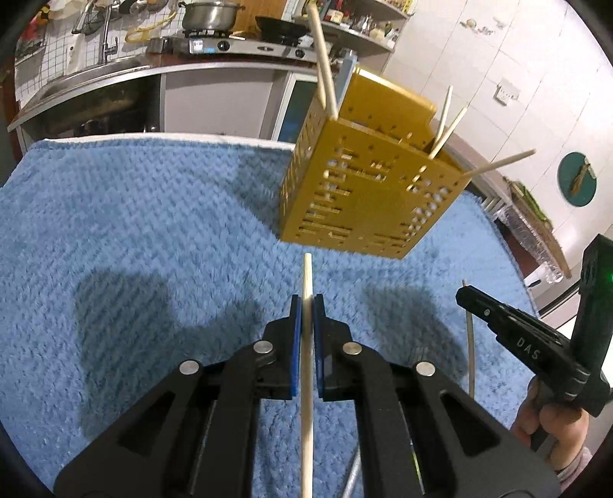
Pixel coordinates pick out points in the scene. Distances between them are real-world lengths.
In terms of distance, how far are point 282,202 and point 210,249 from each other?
0.289ft

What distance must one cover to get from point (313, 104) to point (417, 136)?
121 mm

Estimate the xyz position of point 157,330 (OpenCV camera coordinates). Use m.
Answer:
(-0.107, 0.062, 0.138)

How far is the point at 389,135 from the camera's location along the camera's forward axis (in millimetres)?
217

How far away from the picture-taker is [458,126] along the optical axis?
3.809ft

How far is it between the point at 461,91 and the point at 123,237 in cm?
173.2

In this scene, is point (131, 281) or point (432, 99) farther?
point (432, 99)

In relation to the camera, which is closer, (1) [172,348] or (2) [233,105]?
(1) [172,348]

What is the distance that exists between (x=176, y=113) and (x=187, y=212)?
819 mm

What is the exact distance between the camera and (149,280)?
15.7cm

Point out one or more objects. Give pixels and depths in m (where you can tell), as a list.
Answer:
- yellow perforated utensil holder [364,191]: 0.183 m
- blue towel [134,229]: 0.177 m
- pot [210,15]
- wooden chopstick [306,363]: 0.105 m
- sink [84,77]

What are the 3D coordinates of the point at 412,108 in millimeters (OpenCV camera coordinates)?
(106, -136, 192)

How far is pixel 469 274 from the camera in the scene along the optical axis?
0.987 ft

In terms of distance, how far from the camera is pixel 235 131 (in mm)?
1041

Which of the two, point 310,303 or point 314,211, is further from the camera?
point 314,211

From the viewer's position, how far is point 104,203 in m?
0.178

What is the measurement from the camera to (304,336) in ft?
0.352

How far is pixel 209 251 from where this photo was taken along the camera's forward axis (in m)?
0.193
